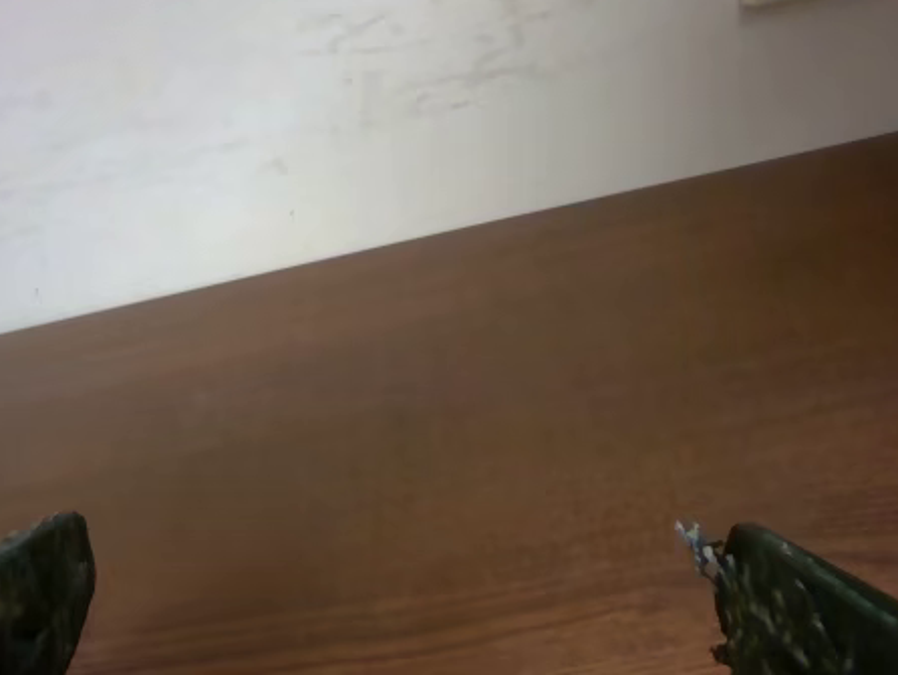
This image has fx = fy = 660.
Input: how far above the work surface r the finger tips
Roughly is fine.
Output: The tips are 0.17 m up.
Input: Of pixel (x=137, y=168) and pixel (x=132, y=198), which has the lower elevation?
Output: Pixel (x=132, y=198) is lower.
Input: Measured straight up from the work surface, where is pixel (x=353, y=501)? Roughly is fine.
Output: Its height is 0.00 m.
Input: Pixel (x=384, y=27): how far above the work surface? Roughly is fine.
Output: Its height is 0.19 m.
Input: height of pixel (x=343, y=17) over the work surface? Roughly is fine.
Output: Its height is 0.21 m.
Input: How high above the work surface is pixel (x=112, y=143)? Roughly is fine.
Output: Its height is 0.15 m.
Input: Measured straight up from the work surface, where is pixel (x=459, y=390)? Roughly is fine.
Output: Its height is 0.00 m.
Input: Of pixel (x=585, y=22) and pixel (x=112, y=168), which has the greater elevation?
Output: It's pixel (x=585, y=22).
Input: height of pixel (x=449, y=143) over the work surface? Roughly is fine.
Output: It's 0.08 m up.
